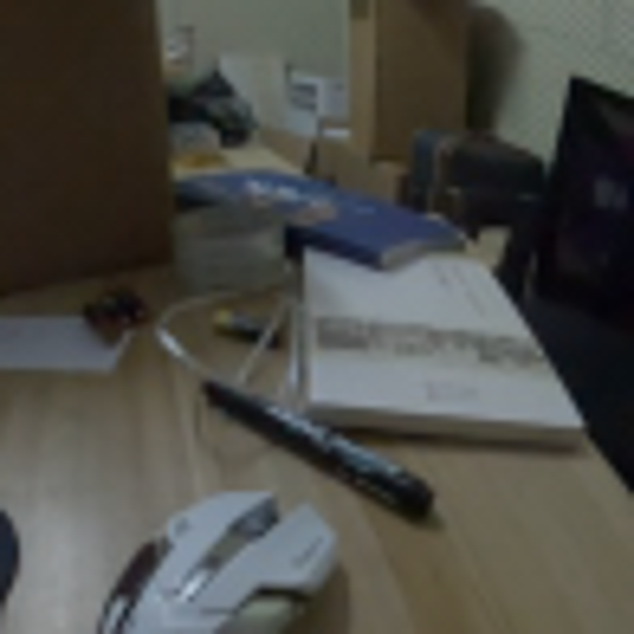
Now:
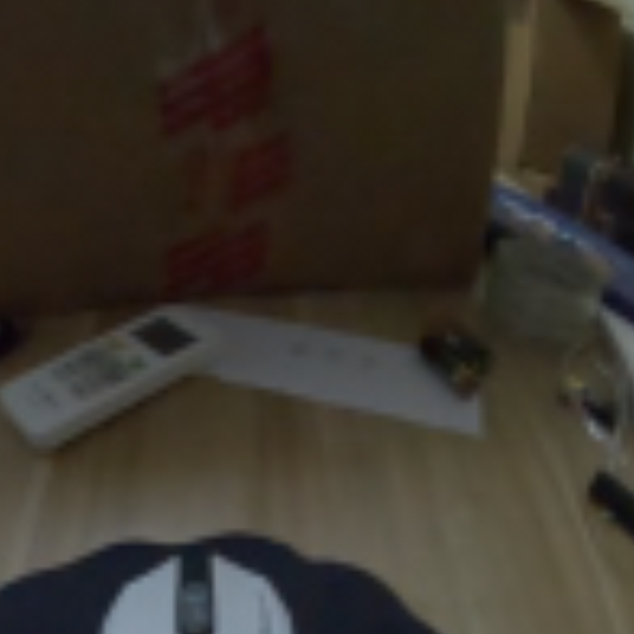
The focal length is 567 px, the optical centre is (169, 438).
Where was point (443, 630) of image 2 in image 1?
[12, 510]
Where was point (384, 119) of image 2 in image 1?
[44, 137]
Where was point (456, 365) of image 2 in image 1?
[111, 321]
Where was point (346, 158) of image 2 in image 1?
[18, 177]
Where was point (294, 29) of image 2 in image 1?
out of view
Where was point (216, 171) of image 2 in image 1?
out of view
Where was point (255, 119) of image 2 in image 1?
out of view
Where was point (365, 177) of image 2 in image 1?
[39, 188]
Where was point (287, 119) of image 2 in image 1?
out of view
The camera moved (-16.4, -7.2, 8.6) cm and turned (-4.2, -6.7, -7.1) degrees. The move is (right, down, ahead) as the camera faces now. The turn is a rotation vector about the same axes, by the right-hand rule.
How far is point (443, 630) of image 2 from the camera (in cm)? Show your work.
Match in image 1: (12, 510)
Lens distortion: too large to triangulate
Depth ≈ 20.7 cm
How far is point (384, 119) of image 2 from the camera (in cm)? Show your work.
Match in image 1: (44, 137)
Lens distortion: too large to triangulate
Depth ≈ 31.0 cm
